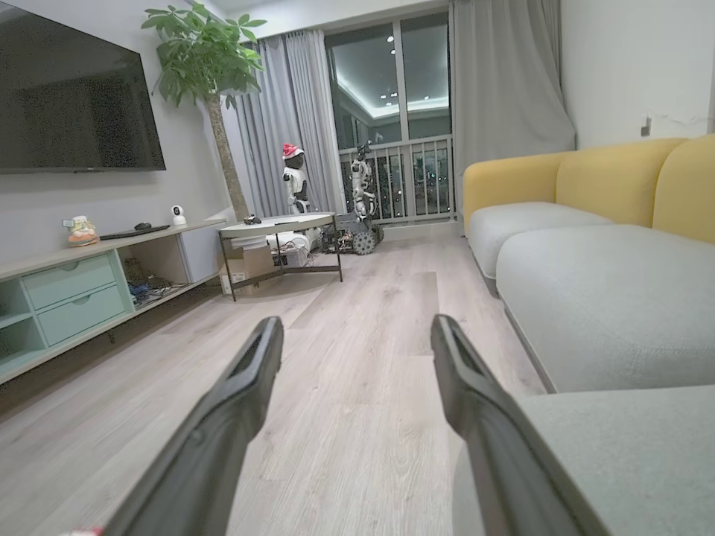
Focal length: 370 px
distance camera the low TV cabinet located at (27, 297)

Roughly 1.39 m from the viewpoint.

distance camera the point at (361, 363)

Roughly 1.38 m from the viewpoint.

distance camera the small table located at (279, 228)

Roughly 2.36 m from the viewpoint.

